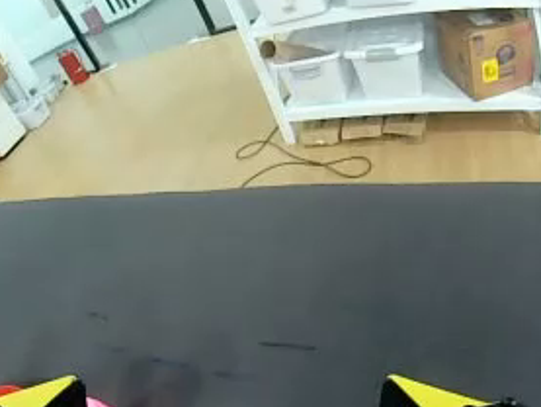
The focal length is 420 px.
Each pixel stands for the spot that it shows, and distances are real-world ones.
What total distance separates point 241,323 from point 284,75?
54.34 inches

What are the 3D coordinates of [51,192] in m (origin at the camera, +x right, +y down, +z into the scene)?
(-1.397, -0.092, 2.394)

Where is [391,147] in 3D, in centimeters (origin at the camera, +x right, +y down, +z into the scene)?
(46.8, -22.0, 154.9)

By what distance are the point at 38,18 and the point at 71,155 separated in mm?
2112

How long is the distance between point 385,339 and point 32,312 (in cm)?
42.1

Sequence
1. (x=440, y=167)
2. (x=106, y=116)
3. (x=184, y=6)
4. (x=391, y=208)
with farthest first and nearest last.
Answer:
(x=184, y=6) → (x=106, y=116) → (x=440, y=167) → (x=391, y=208)

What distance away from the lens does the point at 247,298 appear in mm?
356

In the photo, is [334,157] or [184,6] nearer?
[334,157]

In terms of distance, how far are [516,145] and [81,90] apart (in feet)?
12.840

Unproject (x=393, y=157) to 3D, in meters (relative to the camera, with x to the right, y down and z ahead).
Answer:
(0.463, -0.178, 1.509)

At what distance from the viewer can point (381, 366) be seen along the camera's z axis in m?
0.269

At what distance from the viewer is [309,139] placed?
171.1cm

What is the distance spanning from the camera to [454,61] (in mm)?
1369

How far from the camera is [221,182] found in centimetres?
177.1

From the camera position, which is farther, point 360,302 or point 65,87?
point 65,87

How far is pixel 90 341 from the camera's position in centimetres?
38.0

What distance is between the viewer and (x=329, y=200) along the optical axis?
16.04 inches

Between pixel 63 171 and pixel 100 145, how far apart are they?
0.314 metres

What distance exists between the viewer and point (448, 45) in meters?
1.362

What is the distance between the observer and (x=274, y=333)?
0.321 m

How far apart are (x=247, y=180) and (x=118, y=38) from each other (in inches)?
112.66

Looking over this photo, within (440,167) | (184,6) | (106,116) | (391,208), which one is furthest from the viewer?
(184,6)

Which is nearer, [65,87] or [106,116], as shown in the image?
[106,116]
